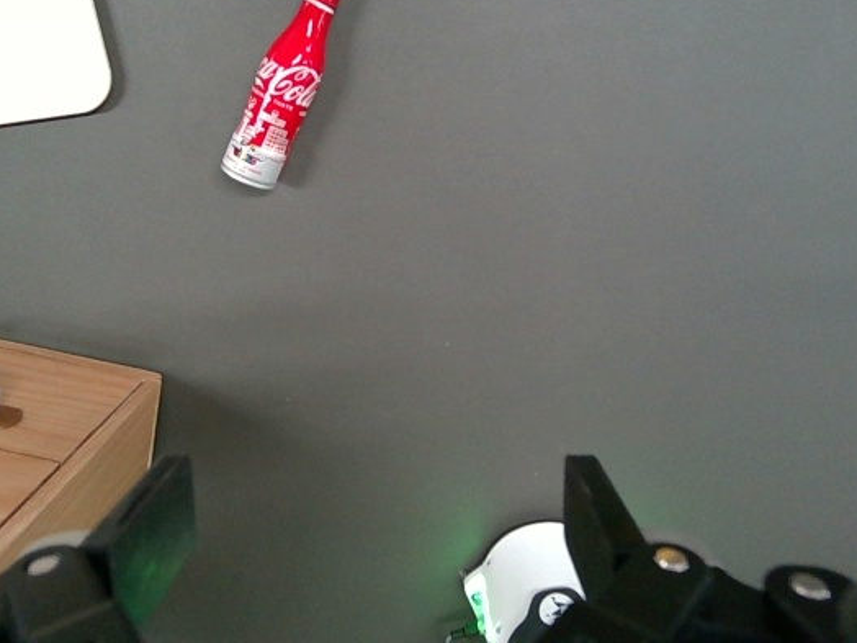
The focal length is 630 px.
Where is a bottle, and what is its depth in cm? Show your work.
Location: (290, 74)
Edge pixels: (259, 69), (314, 94)
Size in pixels = sqrt((314 - 259)^2 + (94 - 69)^2) = 60 px
Physical size ≈ 5.1 cm
Depth = focal length * physical size / size in pixels = 630 * 5.1 / 60 = 53.5 cm
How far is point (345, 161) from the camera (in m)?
0.60
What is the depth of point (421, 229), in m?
0.62
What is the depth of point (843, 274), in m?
0.64
